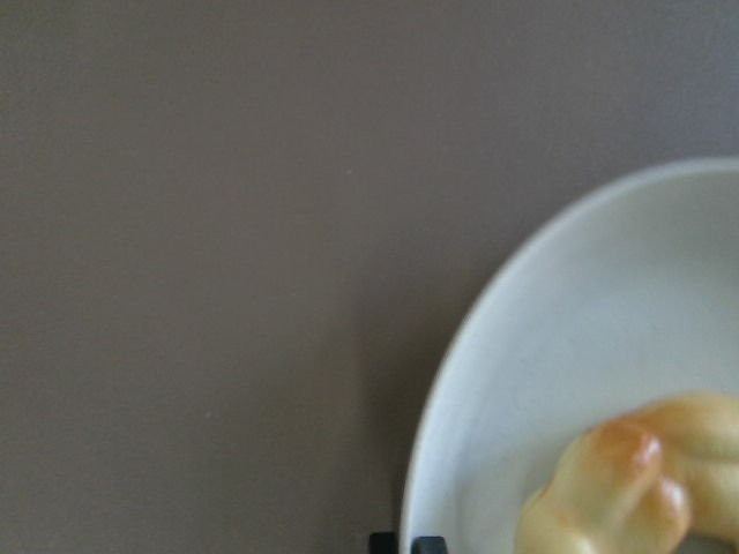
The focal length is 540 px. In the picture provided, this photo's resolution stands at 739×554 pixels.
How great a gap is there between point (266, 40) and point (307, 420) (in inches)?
4.37

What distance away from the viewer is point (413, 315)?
0.16 m

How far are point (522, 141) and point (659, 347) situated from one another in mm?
72

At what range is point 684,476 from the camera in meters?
0.13

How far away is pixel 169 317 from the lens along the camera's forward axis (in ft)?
0.50

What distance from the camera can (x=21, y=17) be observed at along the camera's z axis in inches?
5.97

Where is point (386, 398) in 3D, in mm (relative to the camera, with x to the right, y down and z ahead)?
(5, 34, 156)

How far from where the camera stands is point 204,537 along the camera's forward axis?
15.1 centimetres

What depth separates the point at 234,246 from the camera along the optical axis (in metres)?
0.15

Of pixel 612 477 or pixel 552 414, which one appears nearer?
pixel 612 477

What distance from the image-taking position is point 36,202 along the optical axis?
0.493 feet

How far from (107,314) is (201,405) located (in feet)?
0.12

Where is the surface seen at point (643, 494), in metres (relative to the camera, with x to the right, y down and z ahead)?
(0.067, 0.053, 0.132)

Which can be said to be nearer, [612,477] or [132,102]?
[612,477]

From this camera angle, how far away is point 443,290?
158 mm

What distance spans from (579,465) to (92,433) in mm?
132

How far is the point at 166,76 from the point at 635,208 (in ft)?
0.45

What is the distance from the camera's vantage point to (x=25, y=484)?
0.484 feet

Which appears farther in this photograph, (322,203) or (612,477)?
(322,203)

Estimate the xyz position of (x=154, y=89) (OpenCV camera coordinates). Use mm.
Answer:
(-62, -55, 154)

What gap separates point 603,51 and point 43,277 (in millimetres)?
178
